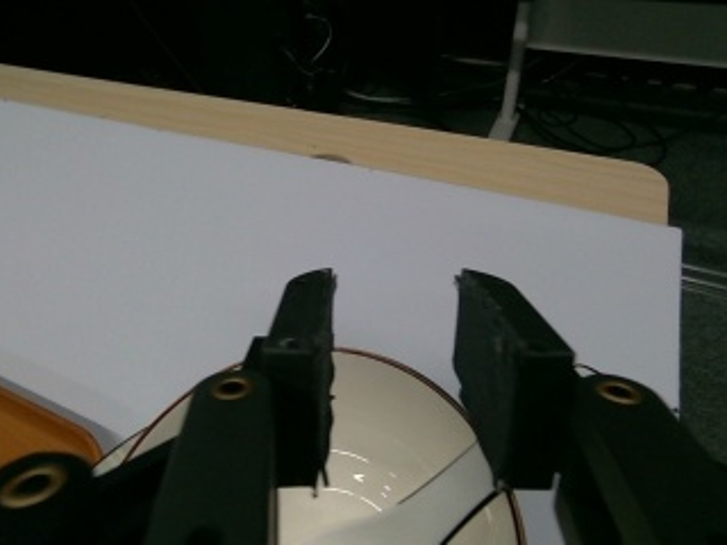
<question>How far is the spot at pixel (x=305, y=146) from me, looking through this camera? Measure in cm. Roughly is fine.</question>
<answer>about 42 cm</answer>
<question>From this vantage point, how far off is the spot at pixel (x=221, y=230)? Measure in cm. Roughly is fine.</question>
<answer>about 32 cm</answer>
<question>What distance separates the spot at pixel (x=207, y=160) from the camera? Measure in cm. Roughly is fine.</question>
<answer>about 38 cm</answer>
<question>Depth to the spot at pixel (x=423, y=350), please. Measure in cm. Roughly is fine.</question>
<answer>about 25 cm</answer>
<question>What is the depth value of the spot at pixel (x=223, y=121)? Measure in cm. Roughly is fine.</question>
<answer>about 46 cm</answer>
